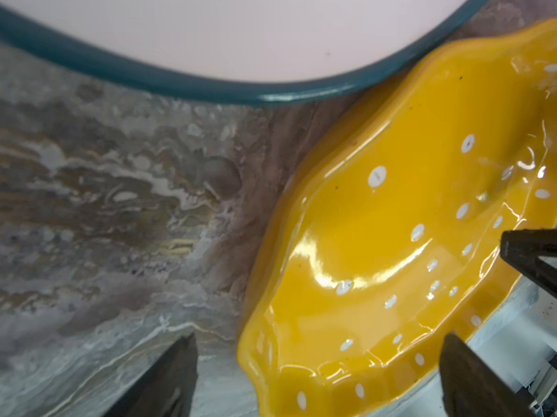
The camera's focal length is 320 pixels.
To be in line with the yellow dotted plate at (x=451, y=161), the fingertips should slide fifty-six millimetres right.
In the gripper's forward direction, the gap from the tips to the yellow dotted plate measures fifty-nine millimetres.
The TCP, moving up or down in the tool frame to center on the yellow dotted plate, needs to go thirty-two millimetres up.
